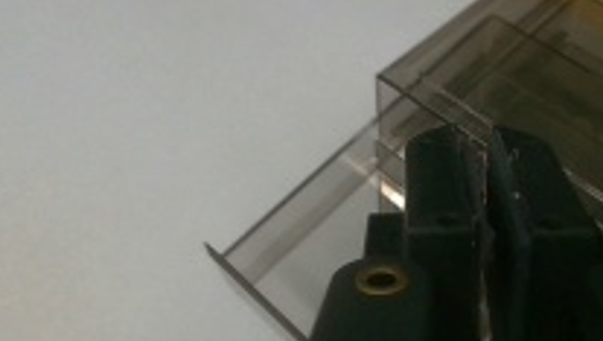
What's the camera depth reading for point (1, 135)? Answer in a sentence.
It's roughly 14.0 in from the lens.

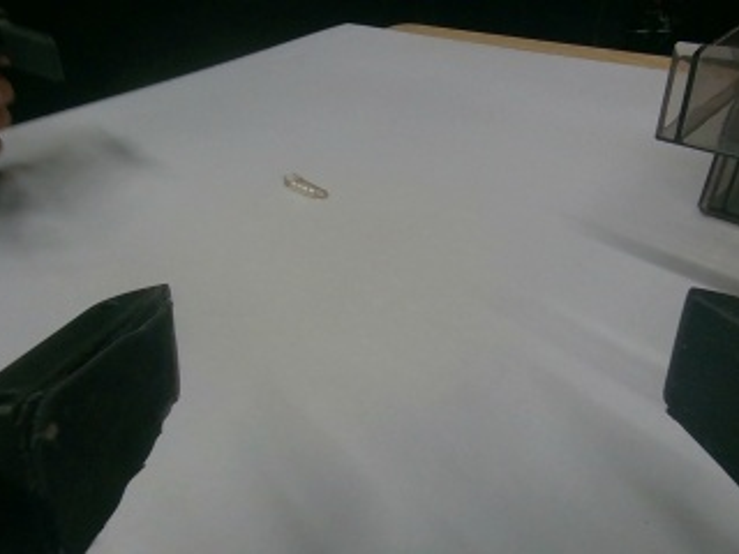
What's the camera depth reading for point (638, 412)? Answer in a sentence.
It's roughly 6.4 in from the lens.

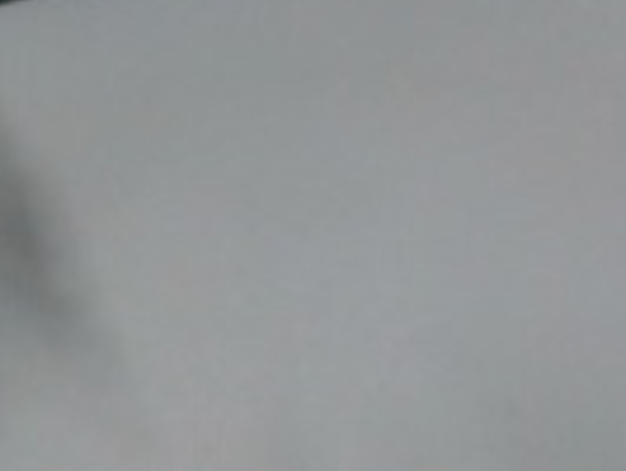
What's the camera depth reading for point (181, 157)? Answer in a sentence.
It's roughly 12.8 in from the lens.

